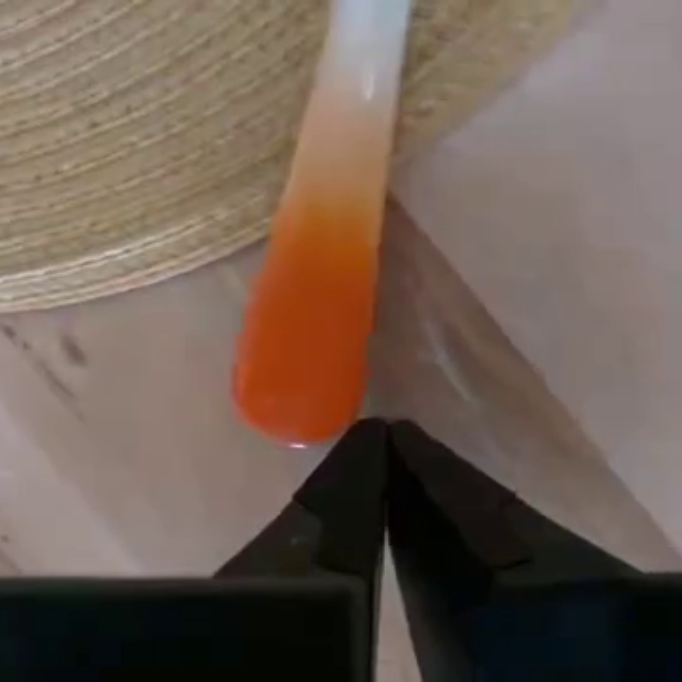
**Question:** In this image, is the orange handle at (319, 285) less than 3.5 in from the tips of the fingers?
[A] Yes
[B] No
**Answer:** [A] Yes

